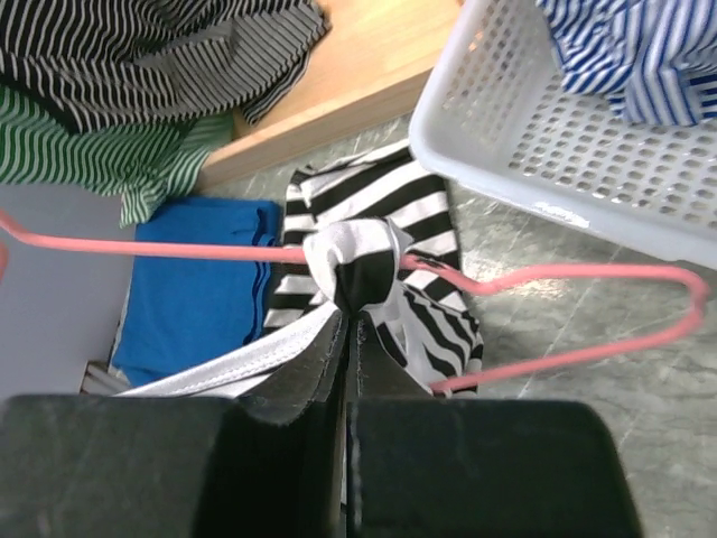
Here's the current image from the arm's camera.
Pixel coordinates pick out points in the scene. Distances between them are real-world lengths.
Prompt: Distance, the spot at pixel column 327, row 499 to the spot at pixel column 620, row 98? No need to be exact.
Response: 15 in

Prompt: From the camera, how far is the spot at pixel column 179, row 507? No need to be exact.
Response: 1 in

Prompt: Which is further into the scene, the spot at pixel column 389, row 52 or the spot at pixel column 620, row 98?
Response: the spot at pixel column 389, row 52

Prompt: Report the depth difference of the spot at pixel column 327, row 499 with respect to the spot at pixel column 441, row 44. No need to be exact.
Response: -16 in

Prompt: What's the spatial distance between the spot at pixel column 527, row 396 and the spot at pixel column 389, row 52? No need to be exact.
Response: 16 in

